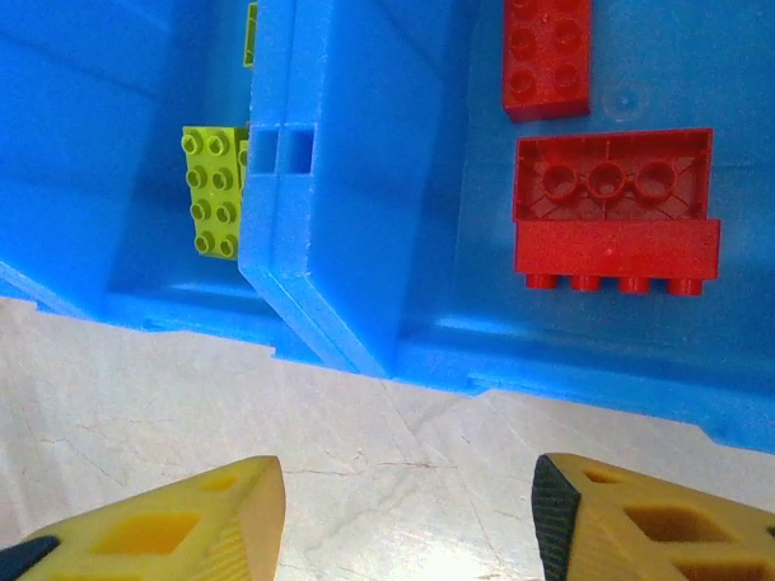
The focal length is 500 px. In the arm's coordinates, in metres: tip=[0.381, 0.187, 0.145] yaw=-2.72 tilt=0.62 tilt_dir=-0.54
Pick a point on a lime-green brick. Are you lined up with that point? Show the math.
Lime-green brick: pixel (214, 192)
Where the gripper would land, going straight down: (523, 387)
Offset right in the image: about -0.136 m
Offset up in the image: about 0.090 m
Image right, in the arm's axes = (cos(yaw), sin(yaw)) = (cos(-2.72), sin(-2.72)) = (-0.912, -0.409)
Image up, in the arm's axes = (-sin(yaw), cos(yaw)) = (0.409, -0.912)
Move = offset right * image right + offset up * image up = -0.136 * (-0.912, -0.409) + 0.090 * (0.409, -0.912) = (0.161, -0.026) m
New position = tip + move = (0.381, 0.187) + (0.161, -0.026) = (0.542, 0.161) m
Distance to move = sqrt(0.161^2 + (-0.026)^2) = 0.163 m
Lined up (within 0.02 m)? 0.163 >= 0.02, so no
